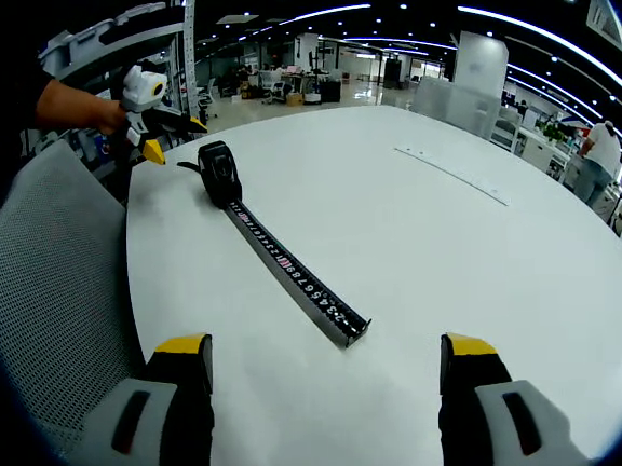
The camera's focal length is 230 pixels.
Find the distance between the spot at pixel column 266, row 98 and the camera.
427.4 centimeters

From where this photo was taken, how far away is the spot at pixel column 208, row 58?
427.0 centimeters

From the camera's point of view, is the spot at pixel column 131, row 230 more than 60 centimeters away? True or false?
false

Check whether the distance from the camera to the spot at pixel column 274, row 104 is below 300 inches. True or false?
true

